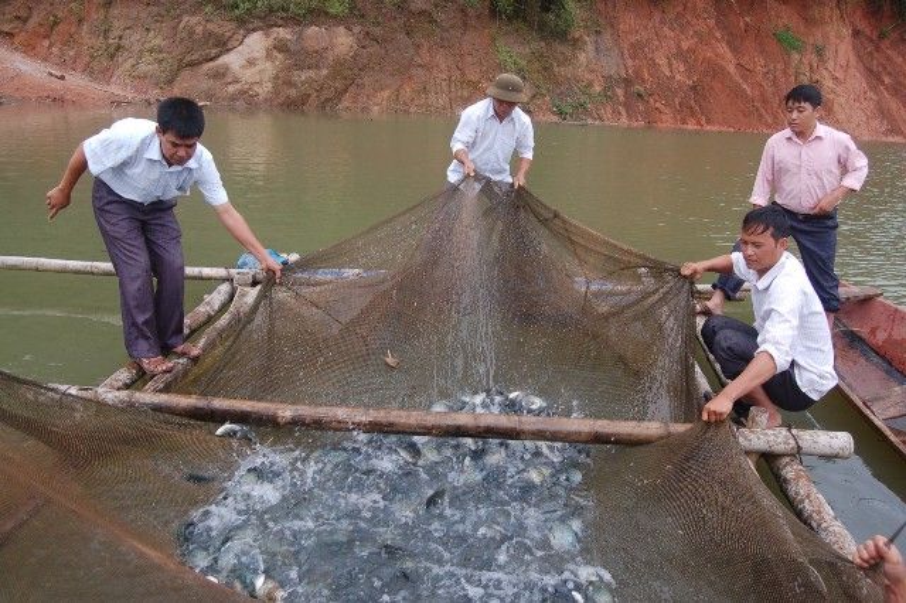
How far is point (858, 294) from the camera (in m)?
5.148
